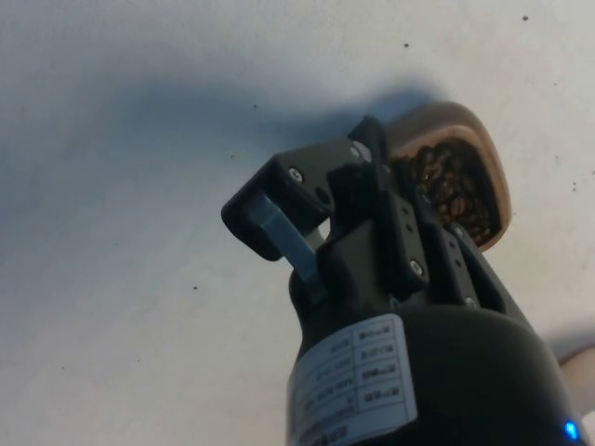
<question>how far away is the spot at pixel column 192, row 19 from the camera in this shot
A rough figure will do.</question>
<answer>Close to 22 centimetres.</answer>
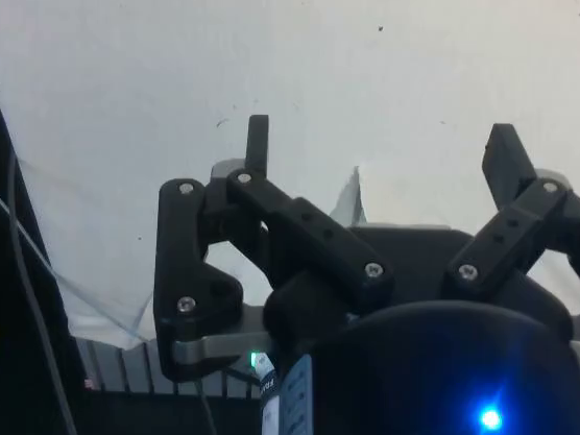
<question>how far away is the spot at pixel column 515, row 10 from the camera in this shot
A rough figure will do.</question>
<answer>Close to 56 centimetres.</answer>
